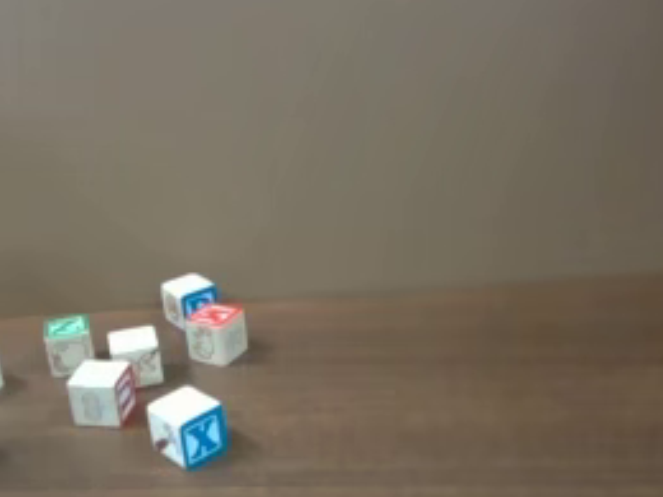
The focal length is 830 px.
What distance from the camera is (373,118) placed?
59.9cm

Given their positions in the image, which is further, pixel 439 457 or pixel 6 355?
pixel 6 355

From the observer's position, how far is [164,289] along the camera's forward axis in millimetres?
600

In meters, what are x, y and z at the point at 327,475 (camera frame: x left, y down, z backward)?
(0.003, 0.119, -0.427)

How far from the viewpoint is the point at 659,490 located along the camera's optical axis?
1.344 feet

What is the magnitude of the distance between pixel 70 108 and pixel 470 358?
0.328 metres

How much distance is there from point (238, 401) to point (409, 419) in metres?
0.104

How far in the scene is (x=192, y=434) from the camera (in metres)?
0.435

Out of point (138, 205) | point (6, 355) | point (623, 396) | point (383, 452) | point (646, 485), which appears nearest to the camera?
point (646, 485)

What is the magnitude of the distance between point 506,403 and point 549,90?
9.09 inches

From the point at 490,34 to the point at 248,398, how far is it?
0.959ft

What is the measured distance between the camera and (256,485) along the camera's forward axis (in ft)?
1.382

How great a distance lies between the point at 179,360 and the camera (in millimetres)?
555

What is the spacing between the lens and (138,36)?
22.50 inches

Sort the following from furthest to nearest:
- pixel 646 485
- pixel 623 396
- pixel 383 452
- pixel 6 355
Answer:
pixel 6 355 → pixel 623 396 → pixel 383 452 → pixel 646 485

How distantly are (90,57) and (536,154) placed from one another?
0.321m

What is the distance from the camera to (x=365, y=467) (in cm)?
43.3

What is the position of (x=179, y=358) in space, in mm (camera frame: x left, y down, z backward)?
(105, 76, -559)

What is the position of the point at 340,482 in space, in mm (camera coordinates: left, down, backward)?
(-4, 121, -422)

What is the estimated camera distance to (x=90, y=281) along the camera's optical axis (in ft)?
2.072

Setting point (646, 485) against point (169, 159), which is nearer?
point (646, 485)

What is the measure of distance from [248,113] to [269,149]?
2.9cm
